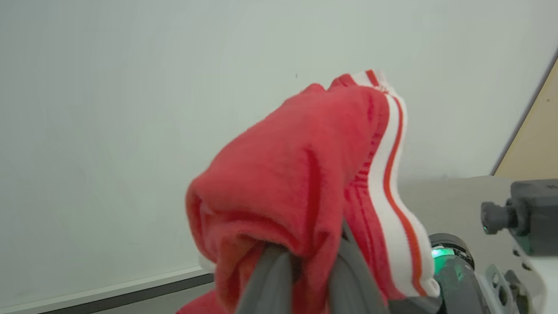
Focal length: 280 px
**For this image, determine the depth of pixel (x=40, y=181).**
approx. 49.6 cm

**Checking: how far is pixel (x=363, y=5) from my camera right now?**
approx. 66.6 cm

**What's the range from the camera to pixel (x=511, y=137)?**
approx. 134.2 cm

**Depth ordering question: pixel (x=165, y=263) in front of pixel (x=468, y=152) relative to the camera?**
yes

